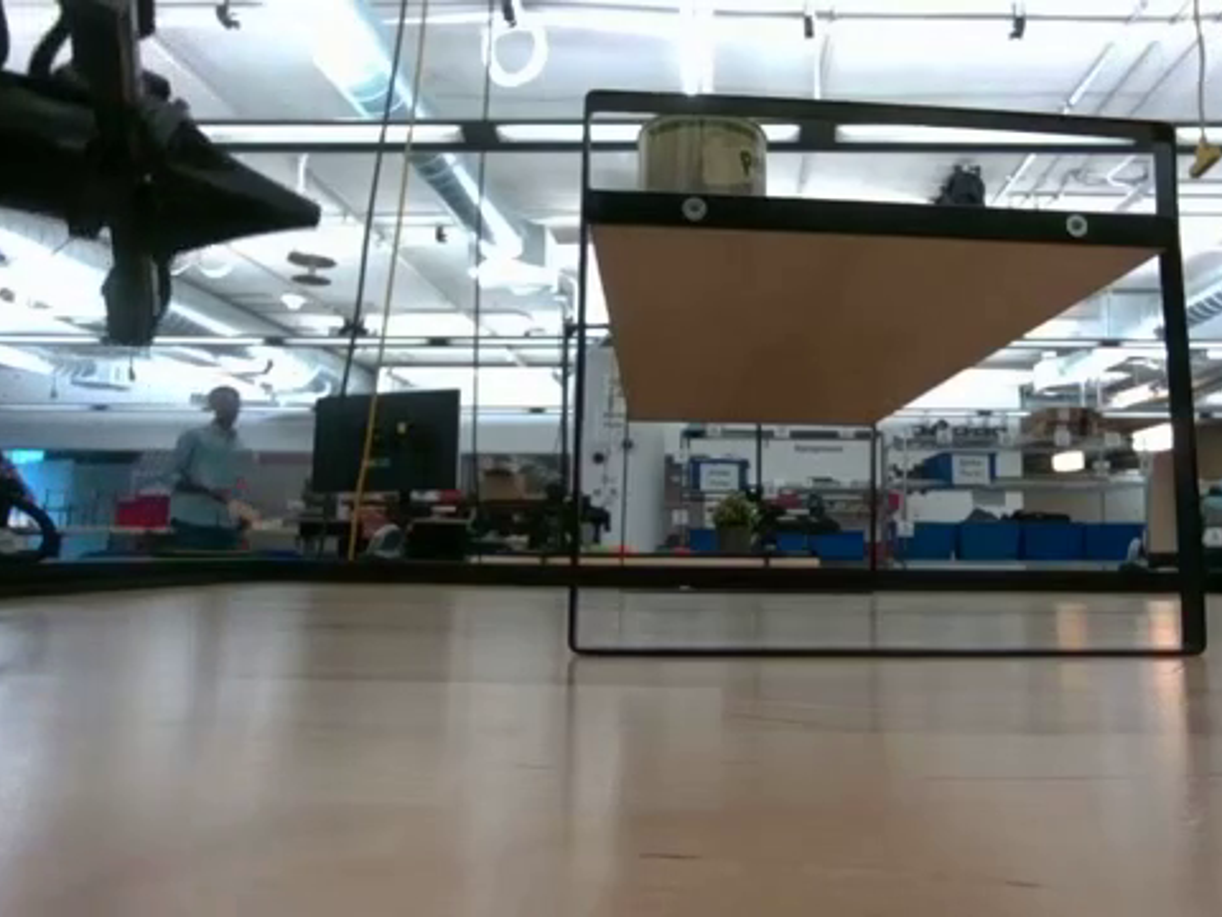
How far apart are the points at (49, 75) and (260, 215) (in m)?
0.11
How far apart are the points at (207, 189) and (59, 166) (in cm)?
5.8
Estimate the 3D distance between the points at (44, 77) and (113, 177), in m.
0.06
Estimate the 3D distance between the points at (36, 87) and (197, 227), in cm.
9.3
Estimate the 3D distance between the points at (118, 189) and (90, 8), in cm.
9.1
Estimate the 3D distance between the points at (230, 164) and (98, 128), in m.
0.06
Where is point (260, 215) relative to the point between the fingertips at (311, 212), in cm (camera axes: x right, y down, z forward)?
-1.9, 0.6, -1.6
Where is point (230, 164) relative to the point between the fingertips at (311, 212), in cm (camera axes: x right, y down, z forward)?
-3.2, -1.9, -2.2
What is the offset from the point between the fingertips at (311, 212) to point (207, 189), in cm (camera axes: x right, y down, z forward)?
-3.1, 0.1, -4.1
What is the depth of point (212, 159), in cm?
42.7
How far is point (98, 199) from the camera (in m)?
0.42
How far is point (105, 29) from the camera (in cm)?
34.6
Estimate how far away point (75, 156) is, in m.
0.38
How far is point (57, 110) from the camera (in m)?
0.39
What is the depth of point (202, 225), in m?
0.42
